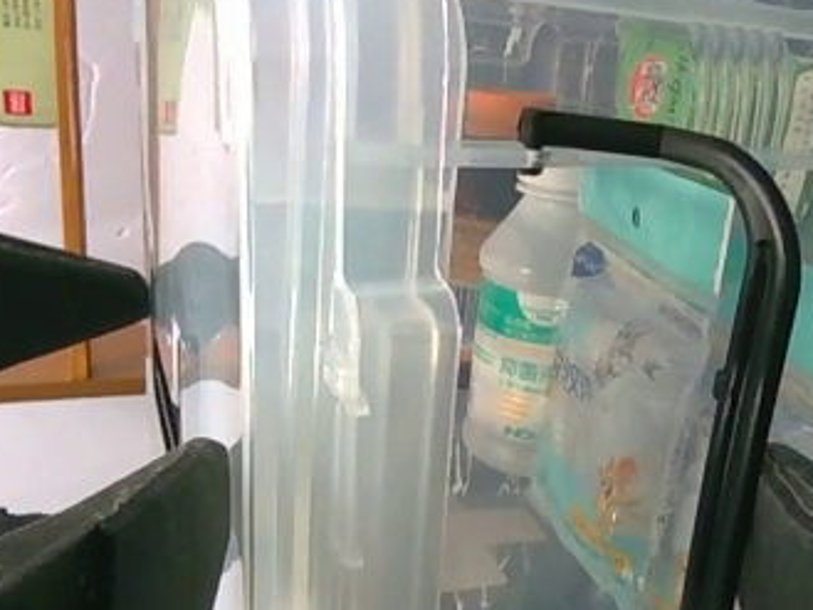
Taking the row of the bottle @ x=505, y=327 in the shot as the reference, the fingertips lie below it.
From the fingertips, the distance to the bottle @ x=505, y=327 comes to 119 mm.
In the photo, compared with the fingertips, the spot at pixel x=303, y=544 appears lower.
